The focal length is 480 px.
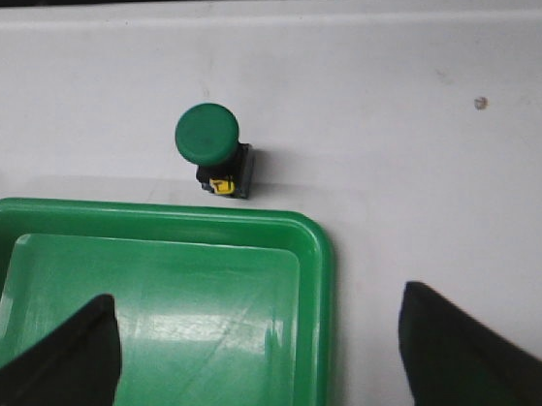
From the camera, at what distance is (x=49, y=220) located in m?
0.333

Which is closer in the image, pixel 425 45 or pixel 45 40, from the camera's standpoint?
pixel 425 45

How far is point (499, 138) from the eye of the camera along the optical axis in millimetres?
336

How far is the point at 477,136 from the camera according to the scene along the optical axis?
33.8 centimetres

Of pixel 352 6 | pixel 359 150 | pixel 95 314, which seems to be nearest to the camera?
pixel 95 314

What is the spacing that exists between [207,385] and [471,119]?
25.4cm

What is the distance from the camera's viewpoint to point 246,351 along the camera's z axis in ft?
1.019

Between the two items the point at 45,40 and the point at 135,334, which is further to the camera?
the point at 45,40

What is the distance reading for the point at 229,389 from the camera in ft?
1.000

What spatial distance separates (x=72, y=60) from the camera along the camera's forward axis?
39.2cm

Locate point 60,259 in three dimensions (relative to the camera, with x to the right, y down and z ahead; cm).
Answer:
(-15.1, 4.0, 34.1)

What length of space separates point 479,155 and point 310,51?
14.5 centimetres

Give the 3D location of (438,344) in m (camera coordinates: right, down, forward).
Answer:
(0.032, 0.027, 0.094)

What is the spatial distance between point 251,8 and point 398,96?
14.1 cm

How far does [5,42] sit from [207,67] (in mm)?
183

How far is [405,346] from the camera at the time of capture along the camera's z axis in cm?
11.2

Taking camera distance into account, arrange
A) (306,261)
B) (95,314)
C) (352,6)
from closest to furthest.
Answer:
(95,314)
(306,261)
(352,6)

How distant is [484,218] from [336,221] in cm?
9.5

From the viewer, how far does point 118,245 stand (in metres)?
0.340

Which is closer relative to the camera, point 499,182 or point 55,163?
point 499,182

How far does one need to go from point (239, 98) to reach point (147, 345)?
0.191 metres

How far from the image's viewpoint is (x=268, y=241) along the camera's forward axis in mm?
323

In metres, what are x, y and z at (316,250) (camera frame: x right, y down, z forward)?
(0.028, 0.030, 0.299)
